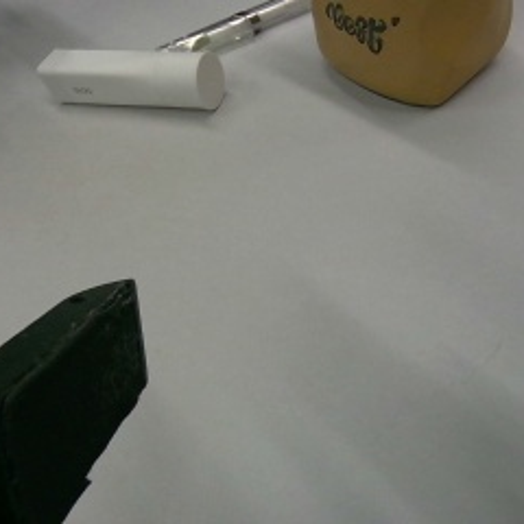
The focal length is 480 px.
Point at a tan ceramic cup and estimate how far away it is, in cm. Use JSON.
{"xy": [409, 46], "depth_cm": 17.7}
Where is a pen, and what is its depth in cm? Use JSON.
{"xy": [228, 33], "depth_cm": 24.2}
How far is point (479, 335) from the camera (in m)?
0.142
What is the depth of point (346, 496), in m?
0.122
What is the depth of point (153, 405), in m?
0.143
